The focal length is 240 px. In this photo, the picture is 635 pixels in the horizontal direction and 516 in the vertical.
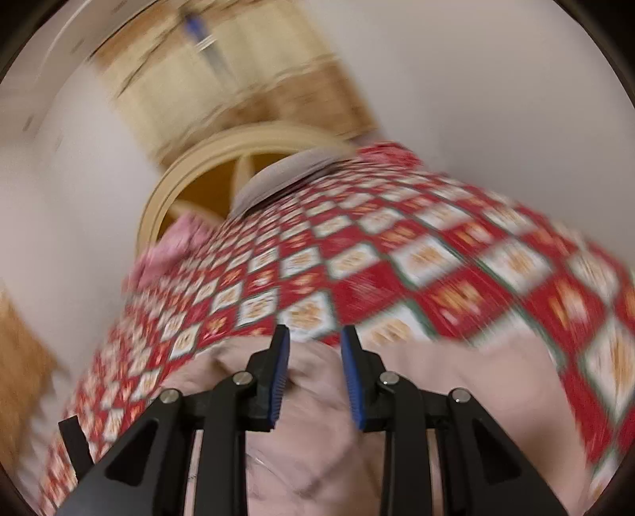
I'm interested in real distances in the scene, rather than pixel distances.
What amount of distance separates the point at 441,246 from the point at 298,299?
21.3 cm

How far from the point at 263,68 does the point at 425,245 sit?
1.47 m

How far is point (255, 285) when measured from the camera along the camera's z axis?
1.472ft

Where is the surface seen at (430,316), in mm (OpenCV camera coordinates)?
(115, 54, 220)

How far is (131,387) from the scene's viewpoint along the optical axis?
340mm

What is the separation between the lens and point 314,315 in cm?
30.5

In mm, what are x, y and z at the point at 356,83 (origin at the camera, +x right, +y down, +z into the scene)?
(260, -1095, 1205)

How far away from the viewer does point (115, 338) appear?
62.3cm

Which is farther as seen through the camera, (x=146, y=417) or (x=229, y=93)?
(x=229, y=93)

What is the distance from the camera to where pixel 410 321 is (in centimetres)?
22.7

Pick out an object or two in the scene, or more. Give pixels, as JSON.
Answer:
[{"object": "jacket", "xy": [313, 428]}]

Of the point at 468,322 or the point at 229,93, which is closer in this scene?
the point at 468,322

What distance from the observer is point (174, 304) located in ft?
1.89

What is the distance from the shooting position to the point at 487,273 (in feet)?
0.73

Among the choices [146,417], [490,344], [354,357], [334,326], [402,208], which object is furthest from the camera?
[402,208]

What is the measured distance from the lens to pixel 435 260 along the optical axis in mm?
282

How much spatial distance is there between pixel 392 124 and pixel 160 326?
5.192 feet

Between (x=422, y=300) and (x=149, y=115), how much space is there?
1.78 meters
